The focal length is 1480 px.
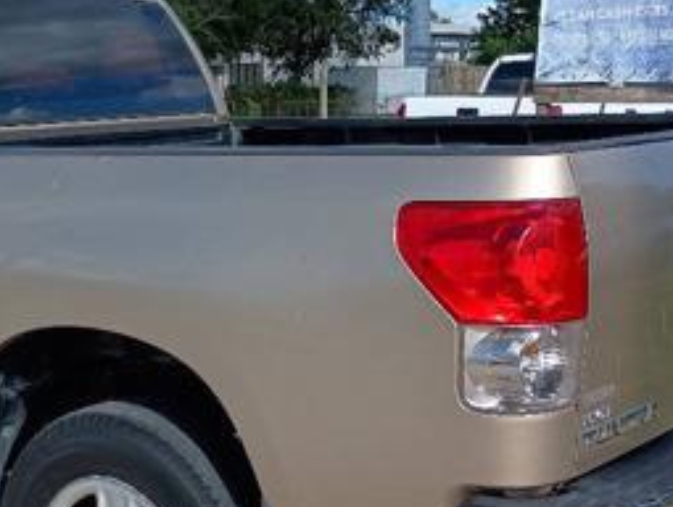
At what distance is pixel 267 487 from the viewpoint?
11.5 ft

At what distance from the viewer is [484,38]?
32230 mm

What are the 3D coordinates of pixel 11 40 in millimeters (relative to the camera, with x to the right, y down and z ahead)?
(-1122, -738, 5057)

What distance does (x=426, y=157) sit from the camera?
3.28 meters

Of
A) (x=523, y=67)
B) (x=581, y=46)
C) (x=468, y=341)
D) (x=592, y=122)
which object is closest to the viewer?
(x=468, y=341)

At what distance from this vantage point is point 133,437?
3.73 m

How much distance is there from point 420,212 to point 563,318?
1.24ft

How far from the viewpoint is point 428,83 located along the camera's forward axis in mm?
25459

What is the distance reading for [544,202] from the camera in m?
3.21

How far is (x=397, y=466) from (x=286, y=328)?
40cm

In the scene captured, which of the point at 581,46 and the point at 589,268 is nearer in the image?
the point at 589,268

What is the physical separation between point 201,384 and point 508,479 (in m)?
0.87

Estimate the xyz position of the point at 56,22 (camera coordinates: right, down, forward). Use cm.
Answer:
(-101, -83, 528)

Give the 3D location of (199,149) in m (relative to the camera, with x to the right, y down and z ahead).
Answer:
(-0.34, -0.26, 3.69)

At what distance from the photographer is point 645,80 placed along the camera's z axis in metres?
12.1

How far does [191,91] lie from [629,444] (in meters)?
2.71

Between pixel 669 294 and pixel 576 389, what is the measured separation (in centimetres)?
43

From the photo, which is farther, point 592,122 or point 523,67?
point 523,67

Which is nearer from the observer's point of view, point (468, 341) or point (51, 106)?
point (468, 341)

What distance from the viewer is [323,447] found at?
11.2 feet

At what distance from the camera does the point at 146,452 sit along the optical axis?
3692mm

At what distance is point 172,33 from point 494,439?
3021mm

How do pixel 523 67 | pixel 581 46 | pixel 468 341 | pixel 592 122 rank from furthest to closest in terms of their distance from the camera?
pixel 523 67 → pixel 581 46 → pixel 592 122 → pixel 468 341
